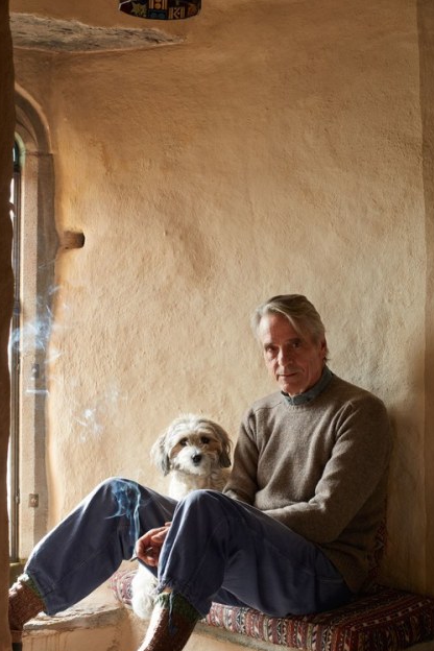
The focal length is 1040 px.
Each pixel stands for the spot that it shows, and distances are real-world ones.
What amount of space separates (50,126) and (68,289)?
0.68 metres

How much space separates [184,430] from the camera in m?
3.62

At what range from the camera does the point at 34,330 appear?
168 inches

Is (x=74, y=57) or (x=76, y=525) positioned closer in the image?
(x=76, y=525)

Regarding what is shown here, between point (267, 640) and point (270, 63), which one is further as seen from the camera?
point (270, 63)

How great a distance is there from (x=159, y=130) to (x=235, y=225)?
1.75ft

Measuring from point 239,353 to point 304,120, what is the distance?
0.91m

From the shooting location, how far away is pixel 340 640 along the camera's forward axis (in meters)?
2.95

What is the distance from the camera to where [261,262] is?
155 inches

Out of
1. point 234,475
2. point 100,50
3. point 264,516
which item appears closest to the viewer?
point 264,516

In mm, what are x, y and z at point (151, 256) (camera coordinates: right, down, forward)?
(-263, -279, 4185)

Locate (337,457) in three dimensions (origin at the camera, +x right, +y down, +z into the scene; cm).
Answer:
(37, 41, 323)

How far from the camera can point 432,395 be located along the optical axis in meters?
3.42

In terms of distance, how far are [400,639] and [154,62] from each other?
2.41 meters

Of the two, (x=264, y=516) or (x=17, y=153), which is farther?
(x=17, y=153)

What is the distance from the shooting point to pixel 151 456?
381 centimetres

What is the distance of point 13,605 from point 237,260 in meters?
1.62

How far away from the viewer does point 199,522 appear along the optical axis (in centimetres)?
284

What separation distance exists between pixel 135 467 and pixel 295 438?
38.0 inches

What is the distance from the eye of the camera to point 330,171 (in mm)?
3766

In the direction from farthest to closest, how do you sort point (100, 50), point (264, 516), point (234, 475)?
point (100, 50) → point (234, 475) → point (264, 516)

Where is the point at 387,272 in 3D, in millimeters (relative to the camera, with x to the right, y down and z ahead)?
(588, -182, 3582)

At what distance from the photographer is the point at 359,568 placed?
10.6ft
